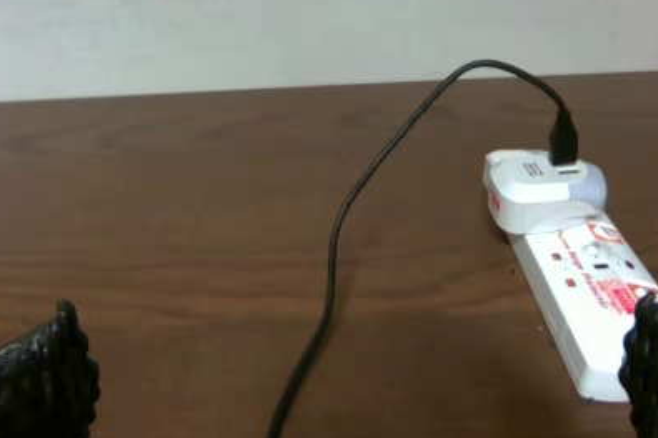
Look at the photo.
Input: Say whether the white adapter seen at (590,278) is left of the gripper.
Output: no
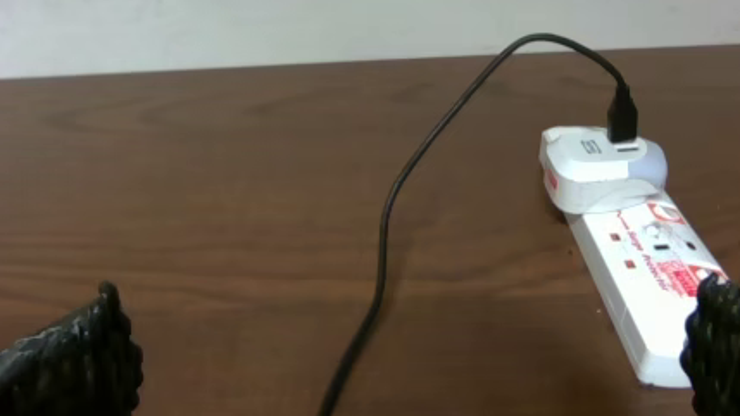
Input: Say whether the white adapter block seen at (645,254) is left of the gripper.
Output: no
